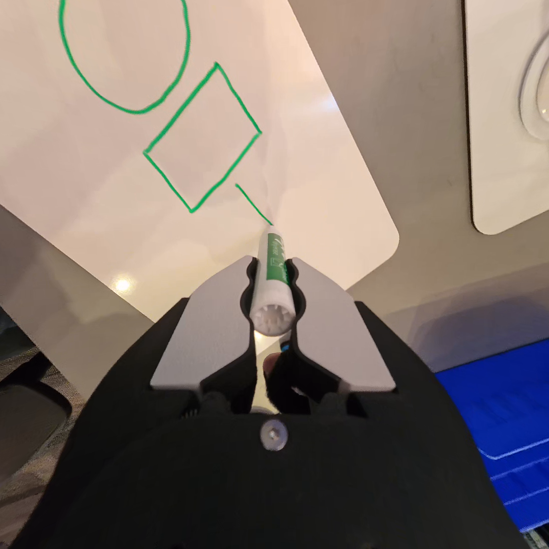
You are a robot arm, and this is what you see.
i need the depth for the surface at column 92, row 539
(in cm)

3.7 cm, roughly.

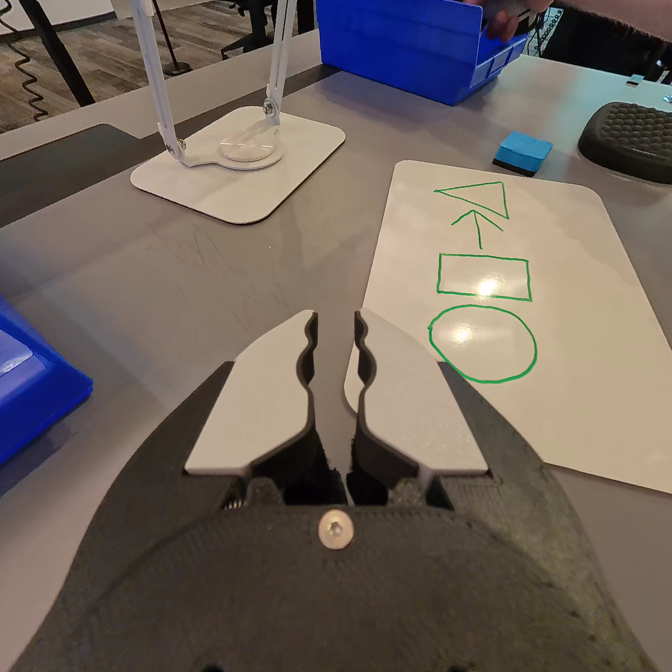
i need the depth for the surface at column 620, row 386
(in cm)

19.2 cm, roughly.

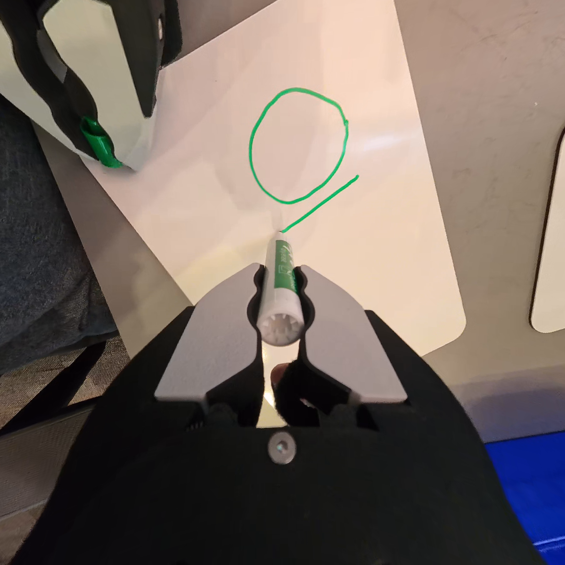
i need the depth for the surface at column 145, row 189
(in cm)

17.2 cm, roughly.

